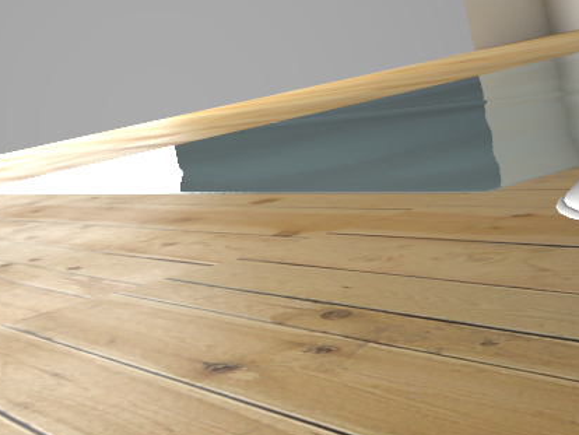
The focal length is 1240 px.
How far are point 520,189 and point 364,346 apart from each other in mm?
693

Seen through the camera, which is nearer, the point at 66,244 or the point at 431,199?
the point at 431,199

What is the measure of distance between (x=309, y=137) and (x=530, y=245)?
2.00m

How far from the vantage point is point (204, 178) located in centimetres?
261

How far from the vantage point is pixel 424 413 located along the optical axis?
2.49 ft

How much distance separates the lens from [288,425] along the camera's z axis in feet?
2.57

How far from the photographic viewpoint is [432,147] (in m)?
2.32

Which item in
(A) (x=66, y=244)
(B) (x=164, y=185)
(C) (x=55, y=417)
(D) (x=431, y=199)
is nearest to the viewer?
(C) (x=55, y=417)

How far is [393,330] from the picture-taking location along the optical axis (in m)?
0.98

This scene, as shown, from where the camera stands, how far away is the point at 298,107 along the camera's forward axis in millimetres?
5066

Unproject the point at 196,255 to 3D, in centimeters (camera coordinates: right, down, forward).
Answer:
(-12, 5, 155)

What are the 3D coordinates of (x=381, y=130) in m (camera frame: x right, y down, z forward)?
(0.21, -0.21, 2.96)

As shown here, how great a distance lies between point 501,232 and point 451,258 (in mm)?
107

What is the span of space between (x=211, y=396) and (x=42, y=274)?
31.8 inches

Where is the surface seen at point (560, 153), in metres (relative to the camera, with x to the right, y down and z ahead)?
(0.39, -0.10, 1.87)

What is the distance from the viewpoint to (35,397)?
970mm

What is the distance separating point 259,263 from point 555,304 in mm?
493

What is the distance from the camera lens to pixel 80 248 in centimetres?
184

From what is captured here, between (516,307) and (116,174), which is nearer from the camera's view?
(516,307)

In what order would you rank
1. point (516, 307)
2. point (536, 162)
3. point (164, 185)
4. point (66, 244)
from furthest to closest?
point (164, 185), point (66, 244), point (536, 162), point (516, 307)

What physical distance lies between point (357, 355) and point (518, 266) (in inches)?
10.4

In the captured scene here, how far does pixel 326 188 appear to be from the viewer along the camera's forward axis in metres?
2.00

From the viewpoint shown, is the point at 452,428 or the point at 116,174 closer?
the point at 452,428
